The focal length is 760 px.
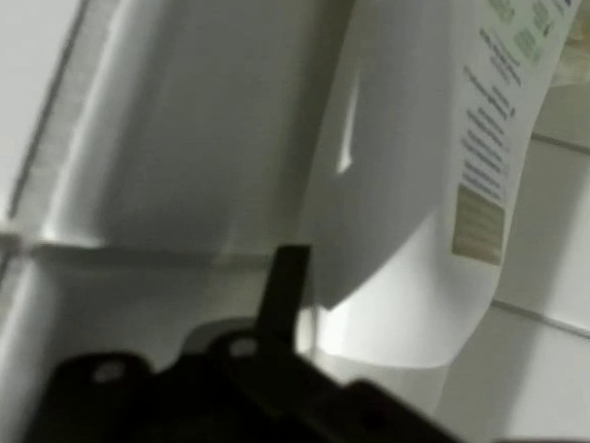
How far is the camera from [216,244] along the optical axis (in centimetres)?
14.6

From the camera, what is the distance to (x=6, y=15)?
108 mm

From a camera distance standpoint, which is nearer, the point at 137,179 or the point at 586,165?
the point at 137,179

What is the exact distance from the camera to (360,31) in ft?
0.504

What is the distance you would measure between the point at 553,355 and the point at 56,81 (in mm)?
248

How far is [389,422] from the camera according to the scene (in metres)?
0.091

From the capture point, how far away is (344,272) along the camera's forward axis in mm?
157

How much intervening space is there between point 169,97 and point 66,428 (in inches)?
1.90

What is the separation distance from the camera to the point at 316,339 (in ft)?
0.525

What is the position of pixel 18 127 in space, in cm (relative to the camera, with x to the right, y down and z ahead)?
(-3.7, -1.3, 10.6)

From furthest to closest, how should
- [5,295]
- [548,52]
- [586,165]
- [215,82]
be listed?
[586,165] > [548,52] > [215,82] > [5,295]

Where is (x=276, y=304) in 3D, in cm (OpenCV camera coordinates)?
(-0.3, 1.4, 13.3)

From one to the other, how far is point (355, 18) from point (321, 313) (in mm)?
62

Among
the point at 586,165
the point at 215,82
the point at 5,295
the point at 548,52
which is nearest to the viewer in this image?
the point at 5,295

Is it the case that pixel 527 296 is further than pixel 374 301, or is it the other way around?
pixel 527 296

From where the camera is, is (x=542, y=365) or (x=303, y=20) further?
(x=542, y=365)

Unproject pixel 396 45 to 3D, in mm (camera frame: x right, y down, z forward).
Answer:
(21, -35, 150)

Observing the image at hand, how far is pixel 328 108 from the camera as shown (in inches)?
6.30

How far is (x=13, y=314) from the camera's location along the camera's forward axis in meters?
0.106

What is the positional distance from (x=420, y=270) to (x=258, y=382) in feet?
0.198

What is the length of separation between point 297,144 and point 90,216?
6.7 cm

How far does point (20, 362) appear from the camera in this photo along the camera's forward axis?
0.107 meters

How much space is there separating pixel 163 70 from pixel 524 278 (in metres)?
0.226
